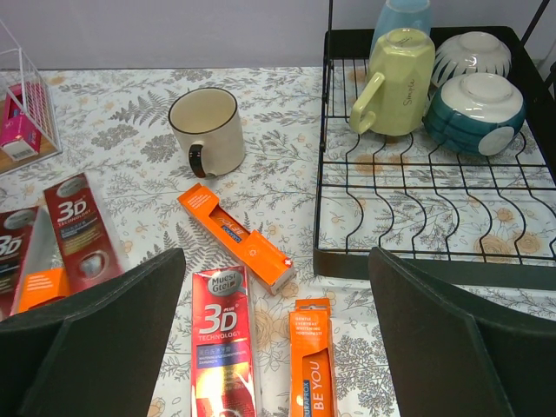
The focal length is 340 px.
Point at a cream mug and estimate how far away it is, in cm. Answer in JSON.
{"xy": [205, 122], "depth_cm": 46.1}
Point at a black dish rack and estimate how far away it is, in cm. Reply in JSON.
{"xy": [336, 256], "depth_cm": 32.0}
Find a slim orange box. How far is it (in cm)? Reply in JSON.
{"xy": [273, 268], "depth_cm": 35.3}
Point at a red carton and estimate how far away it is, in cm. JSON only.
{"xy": [93, 256], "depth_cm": 37.5}
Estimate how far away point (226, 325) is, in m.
0.320
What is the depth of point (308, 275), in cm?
38.3
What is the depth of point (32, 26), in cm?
63.3
